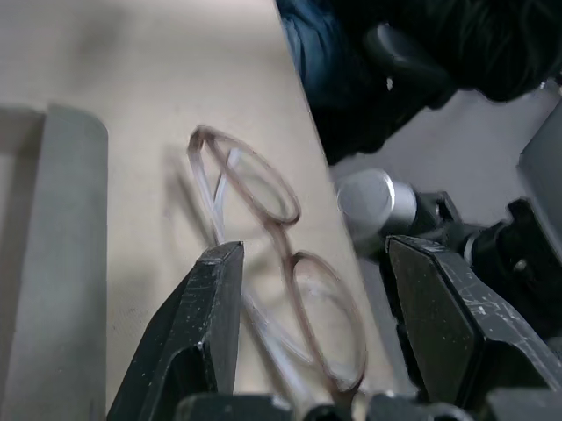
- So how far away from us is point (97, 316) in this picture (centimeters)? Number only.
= 9.6
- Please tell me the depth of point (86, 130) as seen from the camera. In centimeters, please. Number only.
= 12.3
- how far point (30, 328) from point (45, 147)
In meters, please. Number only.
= 0.058
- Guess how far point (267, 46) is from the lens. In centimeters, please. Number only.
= 22.8
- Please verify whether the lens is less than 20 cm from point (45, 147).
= yep
